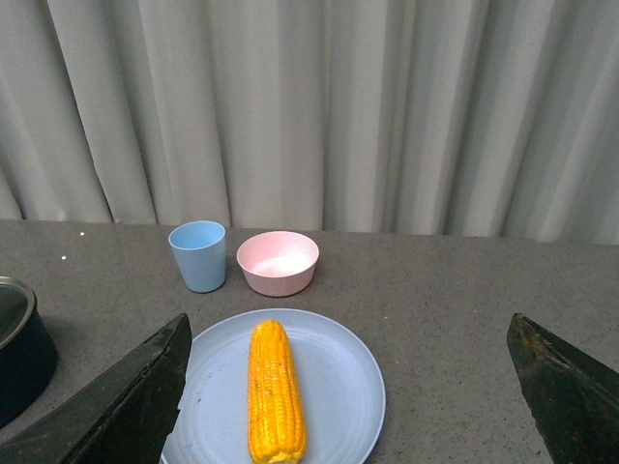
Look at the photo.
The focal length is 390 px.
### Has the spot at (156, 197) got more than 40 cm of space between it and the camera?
yes

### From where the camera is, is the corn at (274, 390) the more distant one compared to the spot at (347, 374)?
no

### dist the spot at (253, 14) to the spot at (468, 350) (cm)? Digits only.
52.5

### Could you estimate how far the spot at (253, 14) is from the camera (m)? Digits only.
0.531

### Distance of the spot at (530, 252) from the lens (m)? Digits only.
0.655

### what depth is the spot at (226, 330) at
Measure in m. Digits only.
0.458

